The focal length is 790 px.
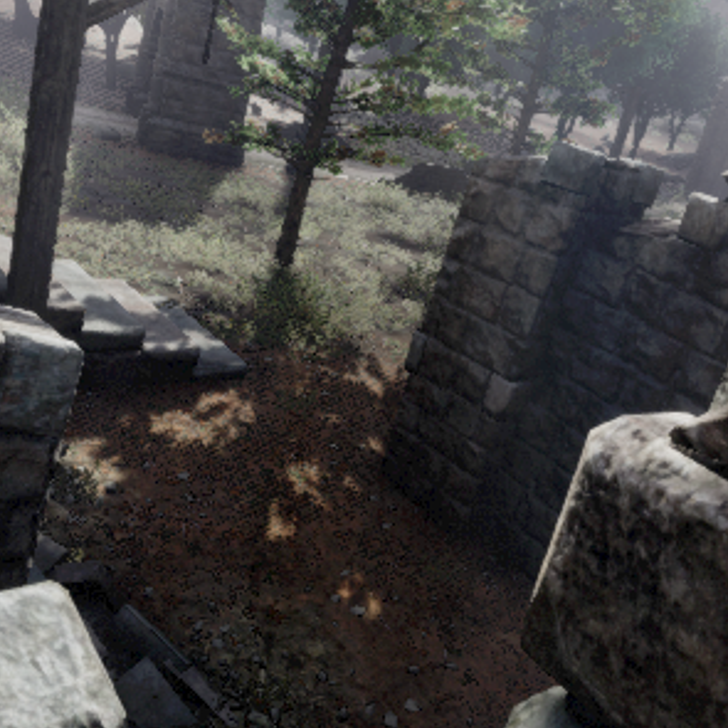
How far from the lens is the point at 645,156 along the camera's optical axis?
178 ft

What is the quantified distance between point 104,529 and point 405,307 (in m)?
8.10

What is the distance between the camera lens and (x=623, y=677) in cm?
114

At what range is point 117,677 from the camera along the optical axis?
18.9 feet

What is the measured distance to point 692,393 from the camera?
6.68 m

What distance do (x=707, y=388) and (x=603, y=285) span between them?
52.0 inches

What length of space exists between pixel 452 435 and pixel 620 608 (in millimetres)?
7160

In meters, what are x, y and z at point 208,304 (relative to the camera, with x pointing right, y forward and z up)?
(-2.33, 12.11, 0.96)

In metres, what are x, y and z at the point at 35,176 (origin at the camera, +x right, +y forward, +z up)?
(-2.71, 6.64, 1.59)

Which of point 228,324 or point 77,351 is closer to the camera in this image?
point 77,351

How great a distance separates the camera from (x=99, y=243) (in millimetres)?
12990

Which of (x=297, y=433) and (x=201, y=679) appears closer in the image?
(x=201, y=679)

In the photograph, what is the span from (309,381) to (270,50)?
6.05 meters

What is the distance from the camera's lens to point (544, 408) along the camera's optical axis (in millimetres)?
7799

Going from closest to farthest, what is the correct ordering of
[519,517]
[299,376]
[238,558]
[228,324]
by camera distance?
[238,558] → [519,517] → [299,376] → [228,324]

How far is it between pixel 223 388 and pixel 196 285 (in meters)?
3.27

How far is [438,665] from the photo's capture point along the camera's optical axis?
22.3ft

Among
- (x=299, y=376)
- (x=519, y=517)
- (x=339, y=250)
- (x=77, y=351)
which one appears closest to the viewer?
(x=77, y=351)

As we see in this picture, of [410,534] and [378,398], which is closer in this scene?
[410,534]

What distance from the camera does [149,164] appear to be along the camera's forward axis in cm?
1833

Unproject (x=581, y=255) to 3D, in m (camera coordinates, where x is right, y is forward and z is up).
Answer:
(2.07, 7.33, 1.06)

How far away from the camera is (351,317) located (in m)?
13.0

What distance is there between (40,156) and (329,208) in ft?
41.3
